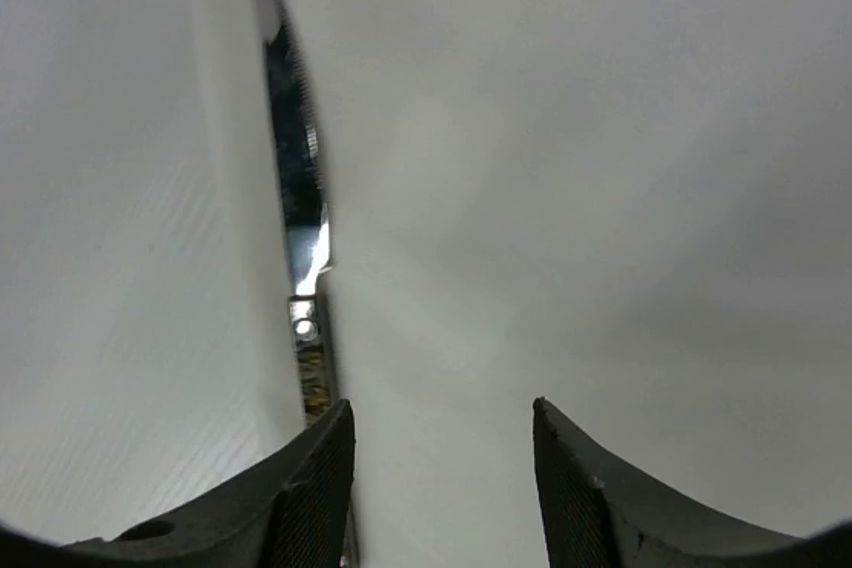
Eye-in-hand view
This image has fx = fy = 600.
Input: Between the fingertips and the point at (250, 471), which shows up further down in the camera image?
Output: the point at (250, 471)
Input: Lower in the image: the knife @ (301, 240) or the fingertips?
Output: the fingertips
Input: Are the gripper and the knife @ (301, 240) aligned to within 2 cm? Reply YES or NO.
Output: NO
